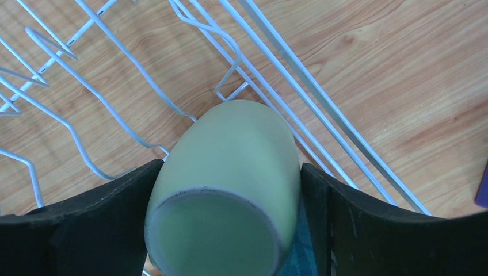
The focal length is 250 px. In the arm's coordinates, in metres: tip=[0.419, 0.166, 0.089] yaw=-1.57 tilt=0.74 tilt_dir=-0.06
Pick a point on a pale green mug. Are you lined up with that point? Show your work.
Pale green mug: pixel (222, 208)
Spot straight below the gripper: (231, 166)
Offset right in the image ≈ -0.003 m
Offset up in the image ≈ 0.000 m
Image right, in the arm's axes = (cos(yaw), sin(yaw)) = (cos(-1.57), sin(-1.57)) = (0.001, -1.000)
Image up, in the arm's axes = (-sin(yaw), cos(yaw)) = (1.000, 0.001)
Move = offset right · image right + offset up · image up = -0.003 · (0.001, -1.000) + 0.000 · (1.000, 0.001) = (0.000, 0.003) m
Goal = tip + move = (0.419, 0.166) + (0.000, 0.003) = (0.419, 0.169) m
Length of the move = √(0.000² + 0.003²) = 0.003 m
Lined up (within 0.02 m)? 0.003 < 0.02, so yes
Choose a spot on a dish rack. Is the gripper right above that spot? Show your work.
Dish rack: pixel (255, 81)
Spot straight below the gripper: (231, 166)
Offset right in the image ≈ 0.021 m
Offset up in the image ≈ 0.055 m
Image right, in the arm's axes = (cos(yaw), sin(yaw)) = (cos(-1.57), sin(-1.57)) = (0.001, -1.000)
Image up, in the arm's axes = (-sin(yaw), cos(yaw)) = (1.000, 0.001)
Move = offset right · image right + offset up · image up = 0.021 · (0.001, -1.000) + 0.055 · (1.000, 0.001) = (0.055, -0.021) m
Goal = tip + move = (0.419, 0.166) + (0.055, -0.021) = (0.474, 0.145) m
Length of the move = √(0.055² + (-0.021)²) = 0.059 m
Lined up (within 0.02 m)? 0.059 ≥ 0.02, so no
